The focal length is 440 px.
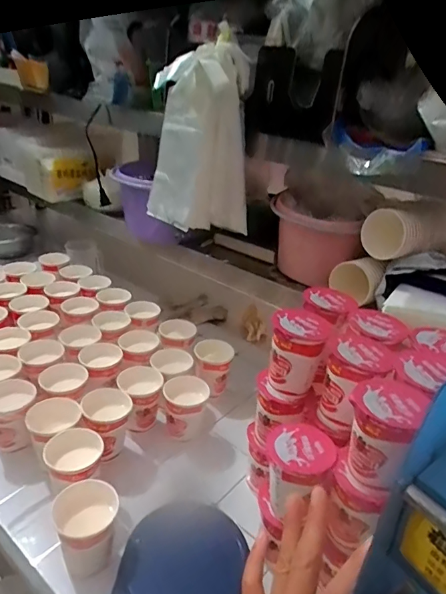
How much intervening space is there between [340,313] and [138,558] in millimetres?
360

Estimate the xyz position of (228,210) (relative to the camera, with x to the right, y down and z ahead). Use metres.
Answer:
(0.008, -0.141, 0.717)

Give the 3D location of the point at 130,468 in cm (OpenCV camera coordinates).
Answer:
(-13.0, 24.1, 62.0)

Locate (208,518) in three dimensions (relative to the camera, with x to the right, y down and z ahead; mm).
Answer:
(-16, 246, 488)

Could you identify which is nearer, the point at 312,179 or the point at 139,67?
the point at 312,179

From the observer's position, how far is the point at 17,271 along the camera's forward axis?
0.942m

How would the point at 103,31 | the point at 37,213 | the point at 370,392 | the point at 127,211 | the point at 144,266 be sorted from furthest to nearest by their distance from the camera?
the point at 37,213 → the point at 144,266 → the point at 127,211 → the point at 103,31 → the point at 370,392

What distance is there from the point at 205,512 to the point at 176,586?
76 millimetres

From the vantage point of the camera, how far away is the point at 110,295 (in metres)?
0.888

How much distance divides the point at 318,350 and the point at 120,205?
585mm

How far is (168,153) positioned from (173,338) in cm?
31.9

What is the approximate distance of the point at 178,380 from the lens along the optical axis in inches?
26.58

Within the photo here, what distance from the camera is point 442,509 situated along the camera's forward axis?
0.768 feet

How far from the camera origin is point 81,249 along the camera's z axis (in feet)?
3.383

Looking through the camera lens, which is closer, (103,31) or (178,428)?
(178,428)

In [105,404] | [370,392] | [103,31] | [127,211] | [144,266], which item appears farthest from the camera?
[144,266]

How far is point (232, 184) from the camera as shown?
2.248 ft

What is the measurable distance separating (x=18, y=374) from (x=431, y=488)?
1.954ft

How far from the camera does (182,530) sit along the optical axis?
483mm

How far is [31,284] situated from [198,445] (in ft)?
1.620

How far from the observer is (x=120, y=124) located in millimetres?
943

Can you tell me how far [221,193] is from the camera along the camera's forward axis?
68.6 centimetres

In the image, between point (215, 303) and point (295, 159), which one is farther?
point (215, 303)
